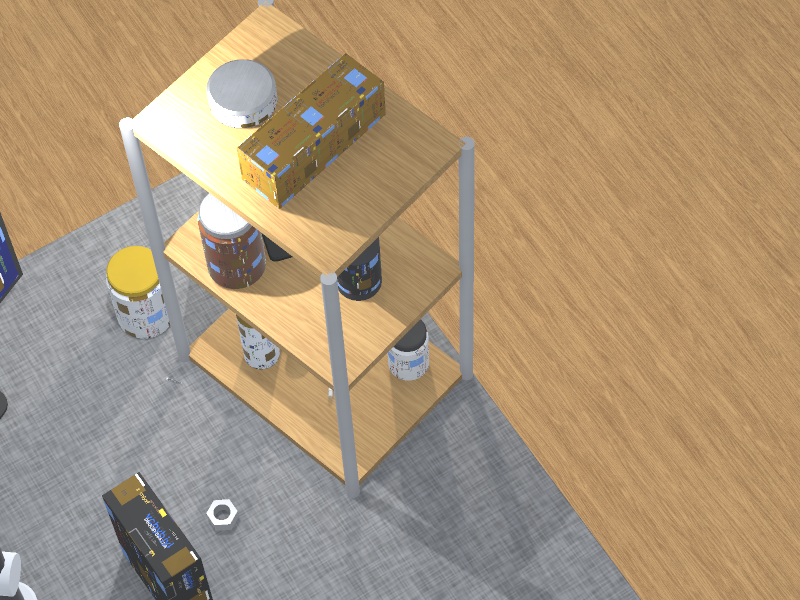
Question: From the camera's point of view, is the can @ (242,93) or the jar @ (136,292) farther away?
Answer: The more distant is the jar.

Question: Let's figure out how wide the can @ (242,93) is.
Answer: 8 centimetres wide.

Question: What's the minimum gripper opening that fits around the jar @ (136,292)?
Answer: About 7 centimetres, judging by the image.

